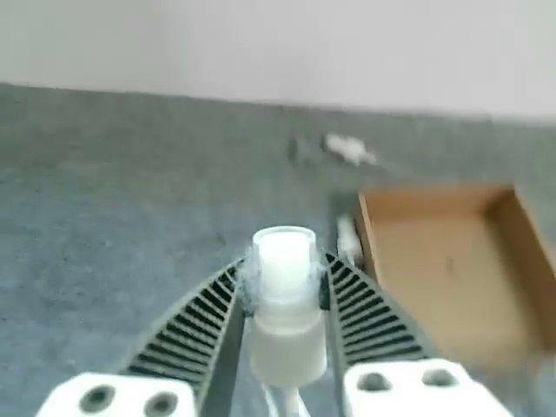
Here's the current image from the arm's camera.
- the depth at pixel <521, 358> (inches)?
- About 13.2 inches.
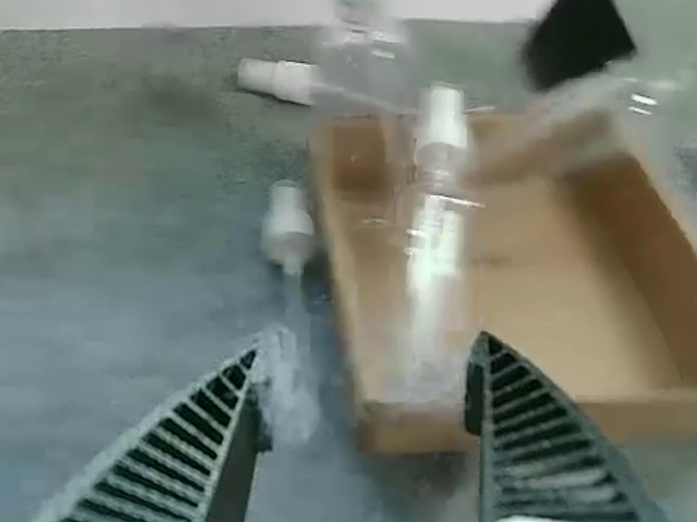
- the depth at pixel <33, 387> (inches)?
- About 10.6 inches.
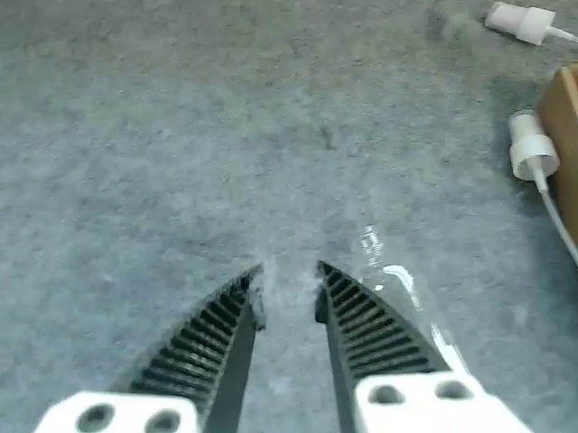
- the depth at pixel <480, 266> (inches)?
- About 8.8 inches.
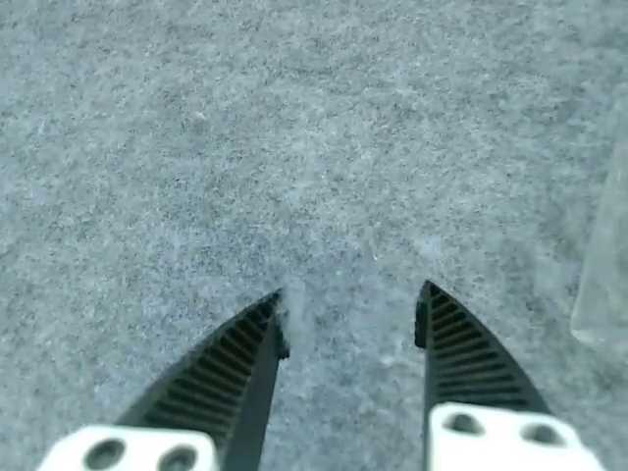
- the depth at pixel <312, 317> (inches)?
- About 6.3 inches.
